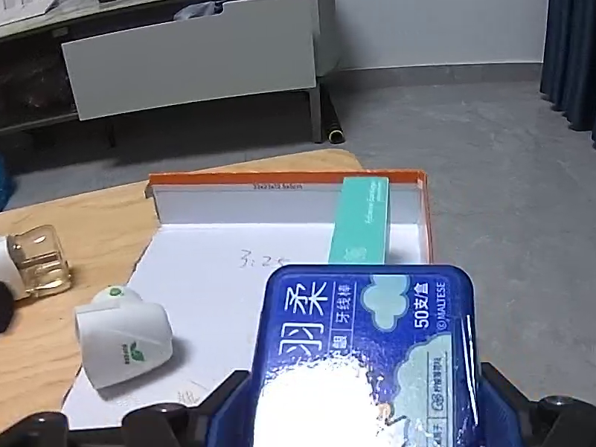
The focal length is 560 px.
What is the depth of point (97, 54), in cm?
108.9
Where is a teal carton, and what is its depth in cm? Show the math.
Location: (362, 219)
Opposite edges: (334, 219), (389, 222)
Size in the image = √((389 − 334)² + (222 − 219)²) = 55 px
Physical size ≈ 3.2 cm
Depth = focal length × physical size ÷ size in the image = 560 × 3.2 ÷ 55 = 32.6 cm
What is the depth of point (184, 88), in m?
1.185
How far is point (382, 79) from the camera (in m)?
1.683
